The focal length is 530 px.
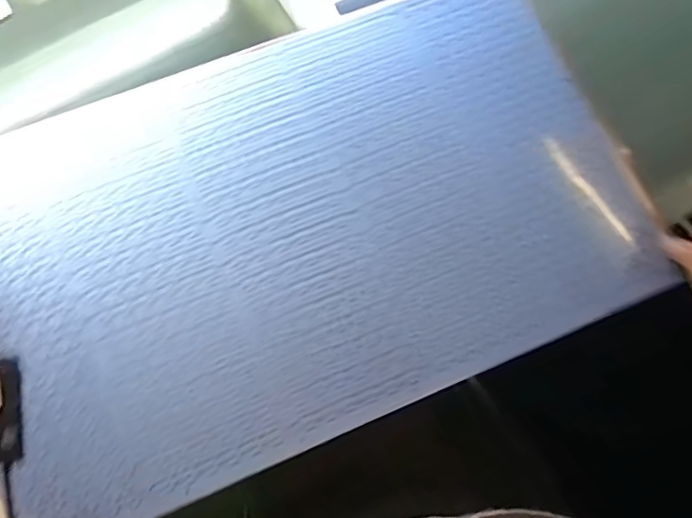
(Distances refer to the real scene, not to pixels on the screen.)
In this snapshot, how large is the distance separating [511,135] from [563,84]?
73mm

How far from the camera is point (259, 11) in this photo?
510 mm

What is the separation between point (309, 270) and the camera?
45.7 cm

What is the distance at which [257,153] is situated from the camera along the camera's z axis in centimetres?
47.0

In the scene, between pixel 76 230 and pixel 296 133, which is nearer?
pixel 76 230

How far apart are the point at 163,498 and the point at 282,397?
4.74 inches

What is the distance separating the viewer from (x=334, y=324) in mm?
450

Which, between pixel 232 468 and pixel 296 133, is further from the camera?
pixel 296 133

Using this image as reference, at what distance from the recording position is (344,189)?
474 millimetres

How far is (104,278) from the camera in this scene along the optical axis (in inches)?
16.67

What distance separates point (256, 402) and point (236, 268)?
0.112 m

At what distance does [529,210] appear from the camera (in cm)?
50.6

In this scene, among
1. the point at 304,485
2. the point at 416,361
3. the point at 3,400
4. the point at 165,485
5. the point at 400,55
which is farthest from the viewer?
the point at 304,485

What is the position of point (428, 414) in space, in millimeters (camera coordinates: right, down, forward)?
(89, 176, 622)

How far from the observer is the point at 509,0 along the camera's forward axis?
56.3 cm

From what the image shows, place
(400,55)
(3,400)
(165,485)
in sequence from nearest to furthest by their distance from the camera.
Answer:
(3,400) → (165,485) → (400,55)

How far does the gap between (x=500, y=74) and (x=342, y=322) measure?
287mm

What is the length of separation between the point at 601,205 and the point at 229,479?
1.309 feet

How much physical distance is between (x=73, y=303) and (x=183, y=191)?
0.133m

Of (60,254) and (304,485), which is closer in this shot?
(60,254)

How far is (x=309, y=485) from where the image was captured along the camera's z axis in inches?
24.51

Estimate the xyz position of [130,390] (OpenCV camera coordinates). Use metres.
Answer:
(-0.174, 0.107, 0.408)

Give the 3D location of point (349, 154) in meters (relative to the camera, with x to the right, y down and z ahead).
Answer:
(0.001, -0.094, 0.483)
